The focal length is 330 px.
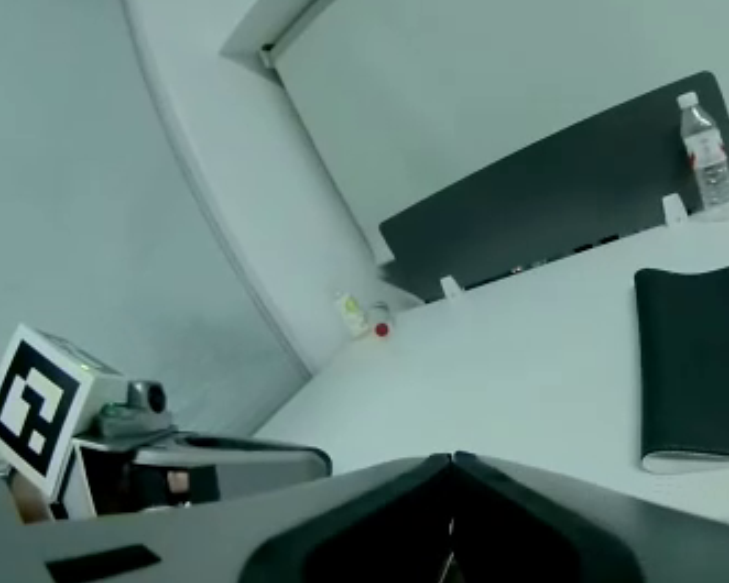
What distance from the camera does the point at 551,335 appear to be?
402 mm

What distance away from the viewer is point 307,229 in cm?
101.6

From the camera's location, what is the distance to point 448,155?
830 millimetres

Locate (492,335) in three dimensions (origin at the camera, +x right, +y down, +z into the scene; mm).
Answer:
(205, 74, 511)

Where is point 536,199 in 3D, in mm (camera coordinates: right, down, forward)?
(337, -190, 591)

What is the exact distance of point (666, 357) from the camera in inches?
8.26

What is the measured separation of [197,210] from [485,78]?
0.790 meters

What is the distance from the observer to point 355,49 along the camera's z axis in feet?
2.778

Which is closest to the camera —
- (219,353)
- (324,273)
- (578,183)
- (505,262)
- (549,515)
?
(549,515)

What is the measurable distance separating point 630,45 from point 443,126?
502 mm

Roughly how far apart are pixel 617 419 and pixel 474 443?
14.8 centimetres

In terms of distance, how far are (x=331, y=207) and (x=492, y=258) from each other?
600mm

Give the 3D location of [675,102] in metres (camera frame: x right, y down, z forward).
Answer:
(0.512, -0.340, 0.363)

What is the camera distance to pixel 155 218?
76.1 centimetres

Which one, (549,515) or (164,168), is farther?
(164,168)

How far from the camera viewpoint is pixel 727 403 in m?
0.145

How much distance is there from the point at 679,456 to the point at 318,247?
0.978 meters

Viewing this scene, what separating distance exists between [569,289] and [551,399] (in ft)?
0.881

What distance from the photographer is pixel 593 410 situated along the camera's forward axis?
0.250 metres

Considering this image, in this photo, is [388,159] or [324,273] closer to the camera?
[388,159]

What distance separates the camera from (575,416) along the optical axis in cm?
25.8

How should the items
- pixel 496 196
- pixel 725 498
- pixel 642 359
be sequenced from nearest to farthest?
pixel 725 498 → pixel 642 359 → pixel 496 196

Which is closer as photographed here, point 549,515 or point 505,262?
point 549,515
